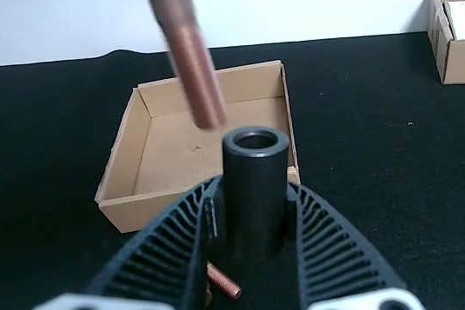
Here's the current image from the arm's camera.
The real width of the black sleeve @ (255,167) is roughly 1.8 cm.
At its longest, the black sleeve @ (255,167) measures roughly 4.0 cm.
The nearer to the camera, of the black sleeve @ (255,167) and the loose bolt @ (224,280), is the black sleeve.
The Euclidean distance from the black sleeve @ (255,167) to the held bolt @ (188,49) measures 3.8 cm.
